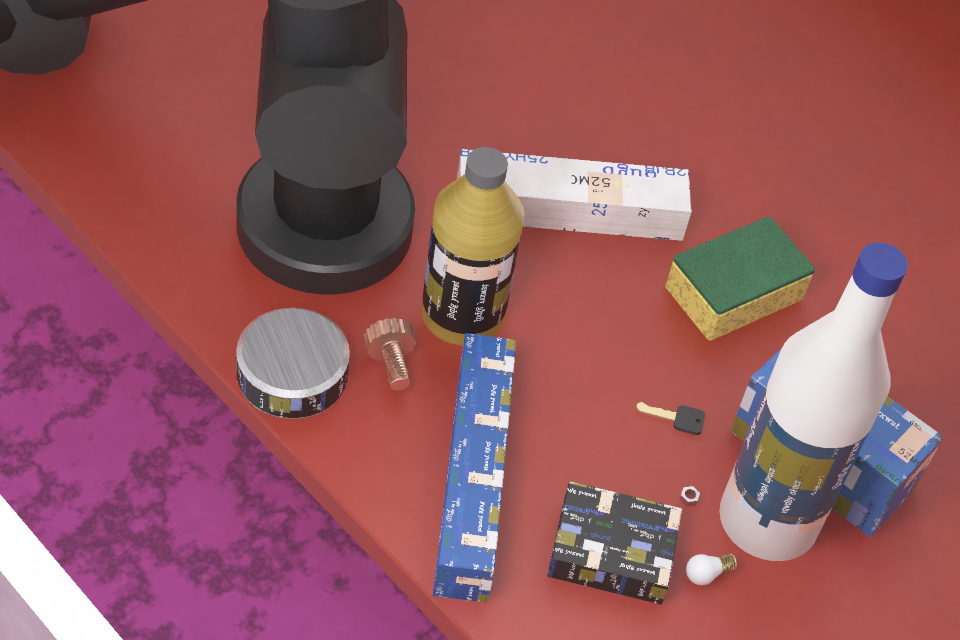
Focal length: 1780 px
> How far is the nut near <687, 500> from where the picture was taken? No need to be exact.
133 cm
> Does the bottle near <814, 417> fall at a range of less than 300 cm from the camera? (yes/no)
yes
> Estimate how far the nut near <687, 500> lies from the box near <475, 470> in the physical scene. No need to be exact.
17 cm
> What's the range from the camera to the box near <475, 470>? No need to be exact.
128 cm
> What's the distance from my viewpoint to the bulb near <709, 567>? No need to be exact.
128 cm
